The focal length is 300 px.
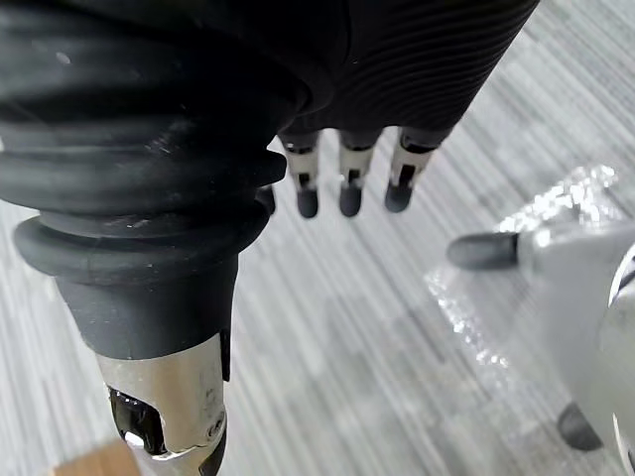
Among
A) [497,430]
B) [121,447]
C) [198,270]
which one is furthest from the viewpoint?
[121,447]

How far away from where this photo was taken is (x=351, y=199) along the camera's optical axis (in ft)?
0.588

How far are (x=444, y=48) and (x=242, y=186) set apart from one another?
0.056 m

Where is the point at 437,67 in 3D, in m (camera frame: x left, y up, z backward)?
(-0.032, 0.045, -0.074)

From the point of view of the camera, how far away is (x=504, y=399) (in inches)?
19.82

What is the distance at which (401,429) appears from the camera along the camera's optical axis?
22.40 inches

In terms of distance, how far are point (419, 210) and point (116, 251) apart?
57.0cm

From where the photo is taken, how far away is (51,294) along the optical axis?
1108mm

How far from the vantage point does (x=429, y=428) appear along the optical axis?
55.0 cm

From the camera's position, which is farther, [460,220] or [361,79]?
[460,220]

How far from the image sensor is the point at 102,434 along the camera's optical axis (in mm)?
923

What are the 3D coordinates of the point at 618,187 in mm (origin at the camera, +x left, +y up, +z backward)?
(-527, 107, -503)

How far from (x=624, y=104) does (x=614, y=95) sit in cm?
2.3

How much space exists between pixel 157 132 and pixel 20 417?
1660 mm

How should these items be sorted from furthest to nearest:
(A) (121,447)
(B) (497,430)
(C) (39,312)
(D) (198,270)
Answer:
1. (C) (39,312)
2. (A) (121,447)
3. (B) (497,430)
4. (D) (198,270)

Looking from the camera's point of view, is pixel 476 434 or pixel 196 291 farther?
pixel 476 434

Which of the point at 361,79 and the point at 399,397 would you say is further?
the point at 399,397

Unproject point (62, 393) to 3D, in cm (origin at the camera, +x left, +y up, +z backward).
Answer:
(88.8, -51.4, -106.7)

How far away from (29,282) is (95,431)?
0.667m

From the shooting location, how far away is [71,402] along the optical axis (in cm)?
103.5

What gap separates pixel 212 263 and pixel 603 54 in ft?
2.682

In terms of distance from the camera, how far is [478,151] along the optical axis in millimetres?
594

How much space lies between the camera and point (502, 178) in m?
0.577
